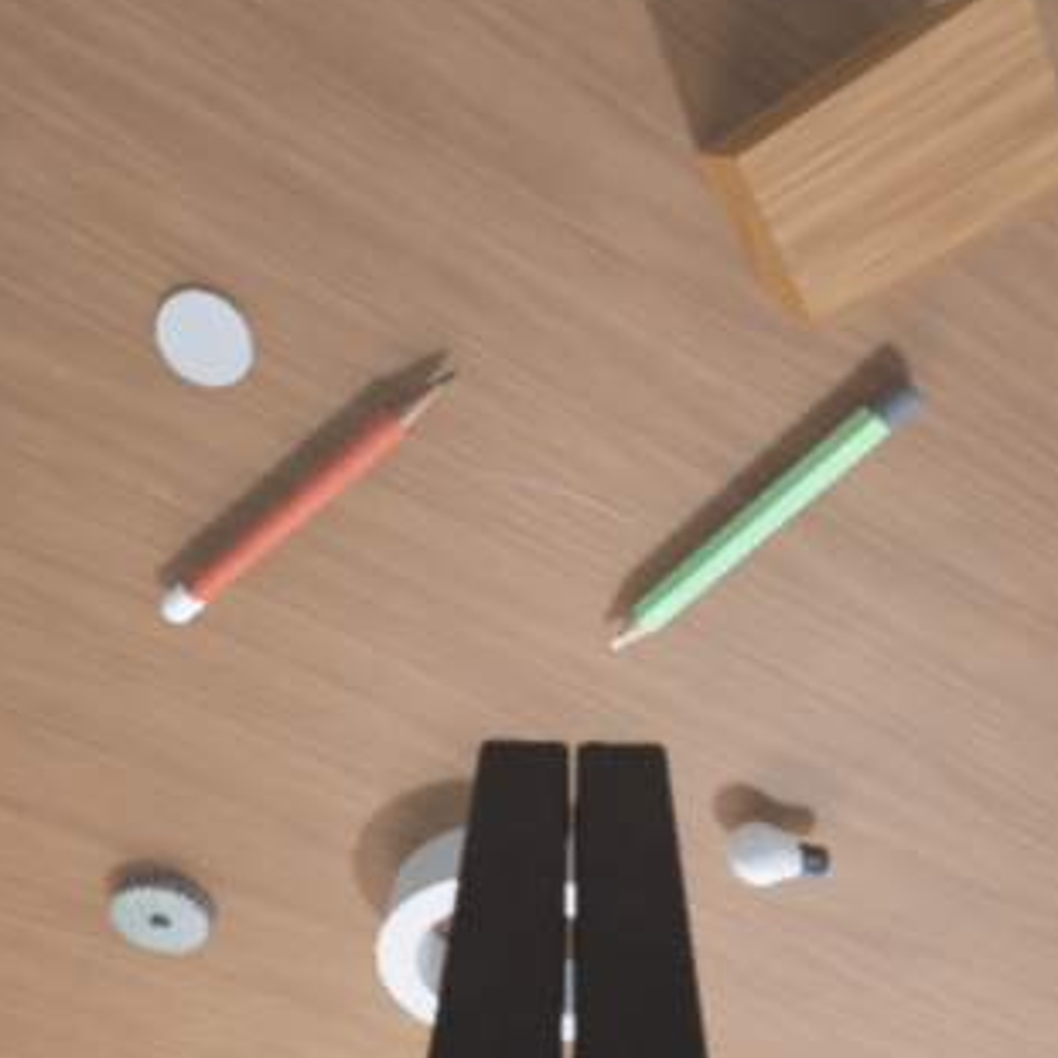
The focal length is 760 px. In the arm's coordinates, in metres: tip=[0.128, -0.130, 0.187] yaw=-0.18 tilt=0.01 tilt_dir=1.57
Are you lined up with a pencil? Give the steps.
Pencil: at (776, 506)
Where the gripper would land: (578, 459)
Gap right in the picture ≈ 0.056 m
Gap up in the picture ≈ -0.009 m
Picture right, in the arm's axes = (cos(yaw), sin(yaw)) = (cos(-0.18), sin(-0.18)) = (0.984, -0.179)
Picture up, in the arm's axes = (-sin(yaw), cos(yaw)) = (0.179, 0.984)
Move = gap right * picture right + gap up * picture up = 0.056 * (0.984, -0.179) + (-0.009) * (0.179, 0.984) = (0.053, -0.019) m
Goal = tip + move = (0.128, -0.130) + (0.053, -0.019) = (0.181, -0.149) m
Distance to move = sqrt(0.053^2 + (-0.019)^2) = 0.056 m
Lined up (within 0.02 m)? 0.056 >= 0.02, so no
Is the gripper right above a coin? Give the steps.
Coin: at (206, 336)
Where the gripper would land: (578, 459)
Gap right in the picture ≈ -0.101 m
Gap up in the picture ≈ 0.035 m
Picture right, in the arm's axes = (cos(yaw), sin(yaw)) = (cos(-0.18), sin(-0.18)) = (0.984, -0.179)
Picture up, in the arm's axes = (-sin(yaw), cos(yaw)) = (0.179, 0.984)
Move = gap right * picture right + gap up * picture up = -0.101 * (0.984, -0.179) + 0.035 * (0.179, 0.984) = (-0.093, 0.053) m
Goal = tip + move = (0.128, -0.130) + (-0.093, 0.053) = (0.035, -0.077) m
Distance to move = sqrt((-0.093)^2 + 0.053^2) = 0.107 m
Lined up (within 0.02 m)? 0.107 >= 0.02, so no
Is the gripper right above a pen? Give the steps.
Pen: at (302, 499)
Where the gripper would land: (578, 459)
Gap right in the picture ≈ -0.080 m
Gap up in the picture ≈ -0.009 m
Picture right, in the arm's axes = (cos(yaw), sin(yaw)) = (cos(-0.18), sin(-0.18)) = (0.984, -0.179)
Picture up, in the arm's axes = (-sin(yaw), cos(yaw)) = (0.179, 0.984)
Move = gap right * picture right + gap up * picture up = -0.080 * (0.984, -0.179) + (-0.009) * (0.179, 0.984) = (-0.080, 0.005) m
Goal = tip + move = (0.128, -0.130) + (-0.080, 0.005) = (0.048, -0.125) m
Distance to move = sqrt((-0.080)^2 + 0.005^2) = 0.080 m
Lined up (within 0.02 m)? 0.080 >= 0.02, so no
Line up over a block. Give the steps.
Block: at (899, 158)
Where the gripper would land: (578, 459)
Gap right in the picture ≈ 0.056 m
Gap up in the picture ≈ 0.079 m
Picture right, in the arm's axes = (cos(yaw), sin(yaw)) = (cos(-0.18), sin(-0.18)) = (0.984, -0.179)
Picture up, in the arm's axes = (-sin(yaw), cos(yaw)) = (0.179, 0.984)
Move = gap right * picture right + gap up * picture up = 0.056 * (0.984, -0.179) + 0.079 * (0.179, 0.984) = (0.069, 0.068) m
Goal = tip + move = (0.128, -0.130) + (0.069, 0.068) = (0.197, -0.062) m
Distance to move = sqrt(0.069^2 + 0.068^2) = 0.097 m
Lined up to begin with (within 0.02 m)? 0.097 >= 0.02, so no
